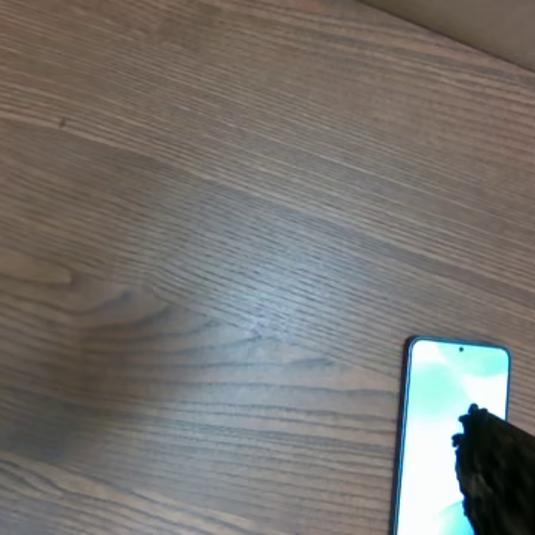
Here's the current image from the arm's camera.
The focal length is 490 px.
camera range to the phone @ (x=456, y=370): 0.333 m
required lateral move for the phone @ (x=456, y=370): Right
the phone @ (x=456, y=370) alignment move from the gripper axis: Right by 0.177 m, then down by 0.138 m
